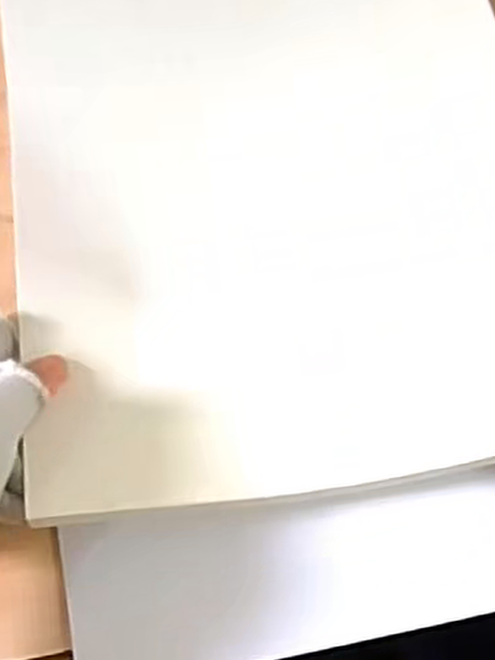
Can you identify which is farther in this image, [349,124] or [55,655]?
[349,124]

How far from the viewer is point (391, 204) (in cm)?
45.8

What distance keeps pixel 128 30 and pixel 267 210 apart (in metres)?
0.145

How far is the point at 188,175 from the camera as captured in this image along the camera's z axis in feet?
1.561

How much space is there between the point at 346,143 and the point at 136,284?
134mm

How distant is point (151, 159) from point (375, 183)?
0.116 m

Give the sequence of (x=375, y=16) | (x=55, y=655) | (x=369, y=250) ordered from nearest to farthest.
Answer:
(x=55, y=655), (x=369, y=250), (x=375, y=16)

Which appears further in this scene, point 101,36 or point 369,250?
point 101,36

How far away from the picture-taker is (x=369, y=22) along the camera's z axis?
0.514 metres

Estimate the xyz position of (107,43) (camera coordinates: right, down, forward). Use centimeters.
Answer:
(-7.6, -15.5, 52.7)

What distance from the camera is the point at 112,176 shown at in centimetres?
47.7

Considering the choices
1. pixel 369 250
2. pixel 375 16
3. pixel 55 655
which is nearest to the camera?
pixel 55 655

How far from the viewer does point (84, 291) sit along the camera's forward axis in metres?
0.438

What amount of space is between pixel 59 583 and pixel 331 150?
0.841ft

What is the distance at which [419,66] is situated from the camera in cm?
49.1

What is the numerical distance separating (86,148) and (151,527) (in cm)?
20.4

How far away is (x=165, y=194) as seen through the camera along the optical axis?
1.541 ft

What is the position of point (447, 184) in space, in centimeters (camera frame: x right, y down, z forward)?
(10.0, -7.1, 45.4)

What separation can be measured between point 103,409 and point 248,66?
0.217 metres

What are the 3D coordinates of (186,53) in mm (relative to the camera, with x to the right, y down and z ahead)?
(-33, -149, 520)

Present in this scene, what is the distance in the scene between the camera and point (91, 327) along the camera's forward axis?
42.7 centimetres

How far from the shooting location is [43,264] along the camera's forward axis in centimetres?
44.5
